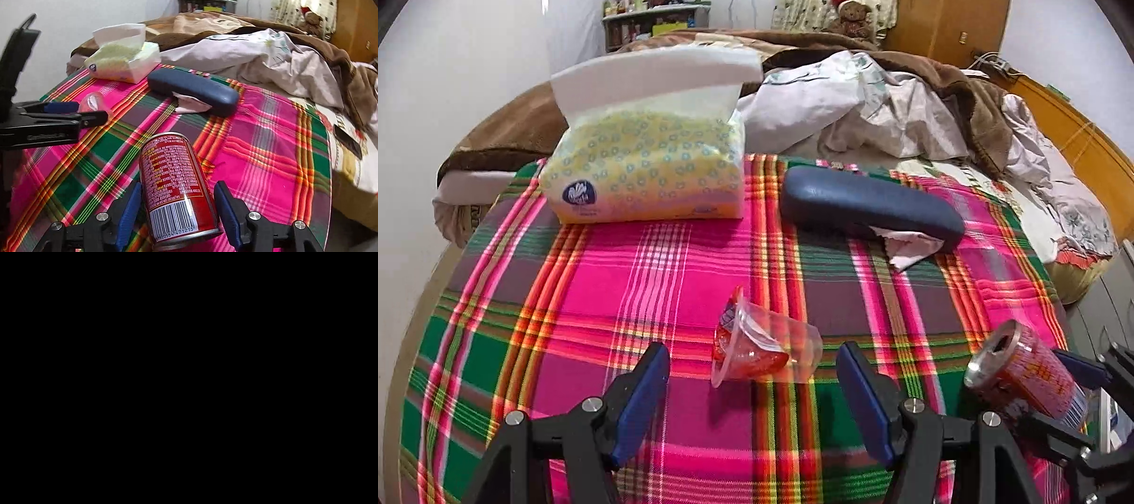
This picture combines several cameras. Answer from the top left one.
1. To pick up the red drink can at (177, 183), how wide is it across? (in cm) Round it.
Somewhere near 5 cm.
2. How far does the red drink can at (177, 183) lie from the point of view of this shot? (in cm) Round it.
10 cm or so.
